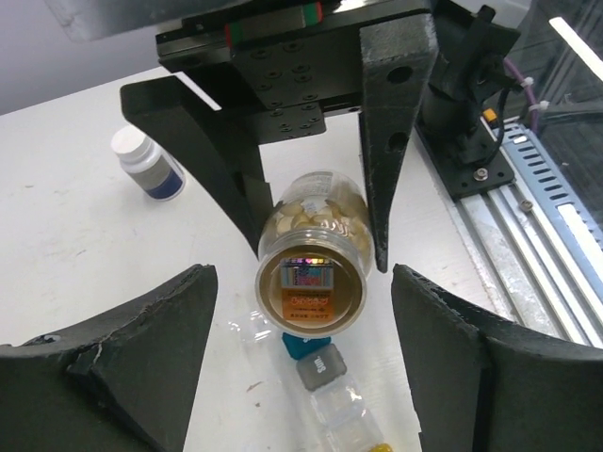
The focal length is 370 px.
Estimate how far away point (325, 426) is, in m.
0.31
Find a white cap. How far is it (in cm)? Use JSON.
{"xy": [130, 143], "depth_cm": 38.0}
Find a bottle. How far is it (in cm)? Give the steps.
Location: (145, 160)
Edges: (116, 132), (177, 193)
Apparent size = √((177 - 116)² + (193 - 132)²) = 86 px
Physical size ≈ 9.2 cm
Distance = focal length · physical size / apparent size = 370 · 9.2 / 86 = 39.6 cm
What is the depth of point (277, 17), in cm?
11.0
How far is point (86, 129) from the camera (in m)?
0.53
